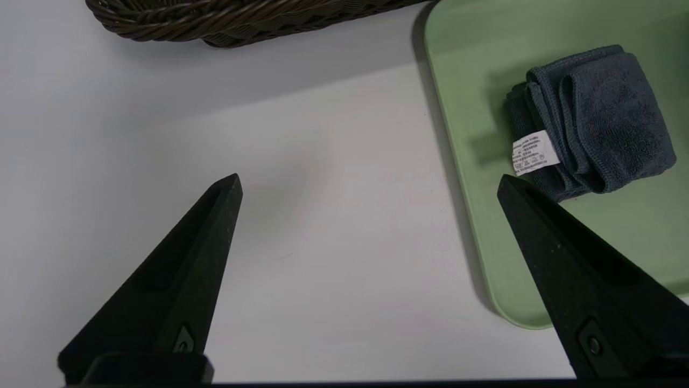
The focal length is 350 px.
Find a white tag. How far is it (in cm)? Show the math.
Location: (534, 155)
Opposite edges: (512, 158), (552, 146)
Size in pixels = √((552 - 512)² + (158 - 146)²) = 42 px
True size ≈ 2.9 cm
Depth = focal length × true size / size in pixels = 350 × 2.9 / 42 = 24.2 cm
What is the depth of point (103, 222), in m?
0.287
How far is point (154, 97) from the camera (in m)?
0.292
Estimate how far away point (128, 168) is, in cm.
28.9
